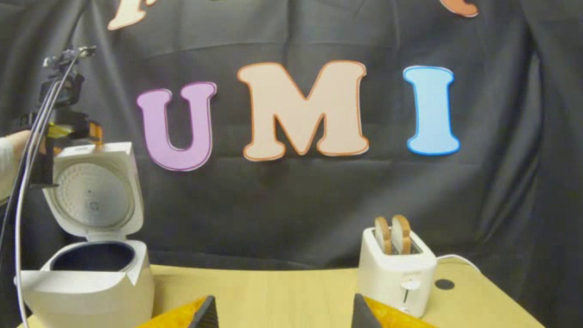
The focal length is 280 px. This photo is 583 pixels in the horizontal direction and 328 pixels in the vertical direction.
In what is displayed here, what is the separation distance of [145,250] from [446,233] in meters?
0.850

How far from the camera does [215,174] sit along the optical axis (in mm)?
817

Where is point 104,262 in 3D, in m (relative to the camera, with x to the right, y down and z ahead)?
(-0.434, 0.246, 0.491)

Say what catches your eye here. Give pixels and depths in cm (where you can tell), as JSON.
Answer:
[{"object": "wooden table", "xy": [289, 321], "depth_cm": 48.3}, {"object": "white rice cooker", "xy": [85, 294], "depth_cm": 26.9}, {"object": "white toaster", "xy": [396, 270], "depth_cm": 43.8}, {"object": "cable", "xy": [16, 261]}]

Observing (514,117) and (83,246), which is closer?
(83,246)

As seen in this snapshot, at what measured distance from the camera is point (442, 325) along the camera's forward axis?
416 mm

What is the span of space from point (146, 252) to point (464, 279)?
2.625ft

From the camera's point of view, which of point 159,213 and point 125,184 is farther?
point 159,213

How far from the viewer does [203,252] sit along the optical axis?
84.6 centimetres

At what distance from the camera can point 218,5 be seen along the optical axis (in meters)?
0.757

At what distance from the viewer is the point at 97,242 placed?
0.493 metres

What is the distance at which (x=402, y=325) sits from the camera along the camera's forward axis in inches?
3.91

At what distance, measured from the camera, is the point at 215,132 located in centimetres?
80.3

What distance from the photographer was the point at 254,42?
76.2 cm

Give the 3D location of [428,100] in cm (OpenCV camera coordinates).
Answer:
(40.8, -22.4, 73.9)

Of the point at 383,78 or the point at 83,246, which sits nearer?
the point at 83,246

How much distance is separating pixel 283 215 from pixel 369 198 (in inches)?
10.34

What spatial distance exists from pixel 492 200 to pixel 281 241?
0.713 metres
